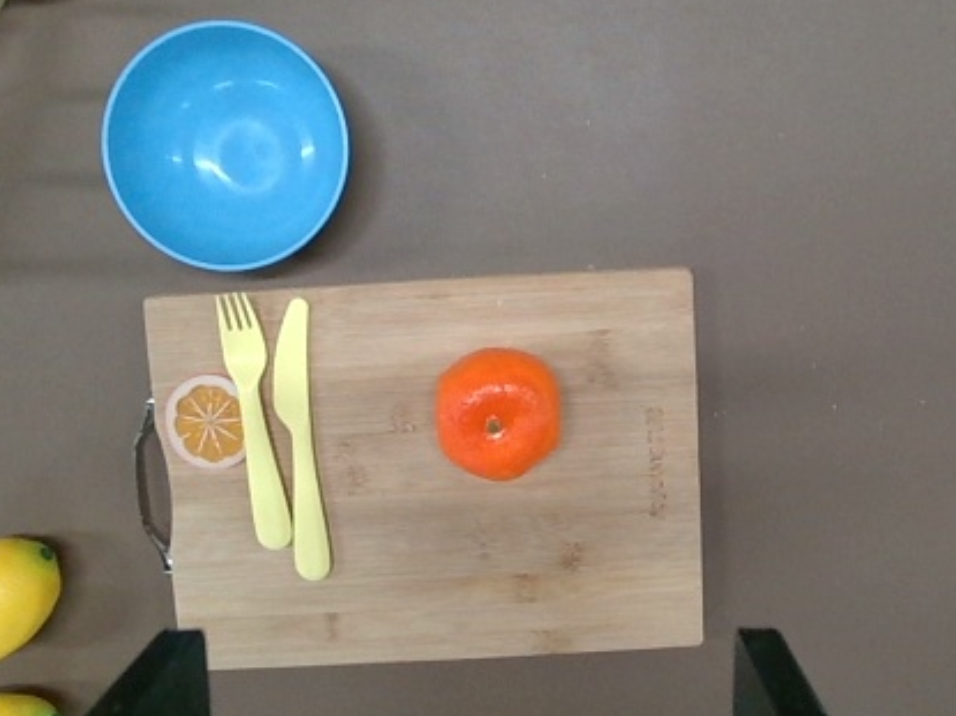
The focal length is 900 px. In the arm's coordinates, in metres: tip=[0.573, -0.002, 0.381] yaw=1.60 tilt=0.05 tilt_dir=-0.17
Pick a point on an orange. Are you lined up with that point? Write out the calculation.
Orange: at (501, 392)
Spot straight below the gripper: (520, 327)
Gap right in the image ~ -0.010 m
Gap up in the image ~ -0.027 m
Image right, in the arm's axes = (cos(yaw), sin(yaw)) = (cos(1.60), sin(1.60)) = (-0.029, 1.000)
Image up, in the arm's axes = (-sin(yaw), cos(yaw)) = (-1.000, -0.029)
Move = gap right * image right + gap up * image up = -0.010 * (-0.029, 1.000) + (-0.027) * (-1.000, -0.029) = (0.027, -0.009) m
Target = tip + move = (0.573, -0.002) + (0.027, -0.009) = (0.600, -0.011) m
Length of the move = sqrt(0.027**2 + (-0.009)**2) = 0.028 m
Lined up (within 0.02 m)? 0.028 >= 0.02, so no
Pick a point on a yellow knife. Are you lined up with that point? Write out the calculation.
Yellow knife: at (289, 364)
Spot straight below the gripper: (520, 327)
Gap right in the image ~ -0.140 m
Gap up in the image ~ -0.019 m
Image right, in the arm's axes = (cos(yaw), sin(yaw)) = (cos(1.60), sin(1.60)) = (-0.029, 1.000)
Image up, in the arm's axes = (-sin(yaw), cos(yaw)) = (-1.000, -0.029)
Move = gap right * image right + gap up * image up = -0.140 * (-0.029, 1.000) + (-0.019) * (-1.000, -0.029) = (0.023, -0.139) m
Target = tip + move = (0.573, -0.002) + (0.023, -0.139) = (0.596, -0.141) m
Length of the move = sqrt(0.023**2 + (-0.139)**2) = 0.141 m
Lined up (within 0.02 m)? 0.141 >= 0.02, so no
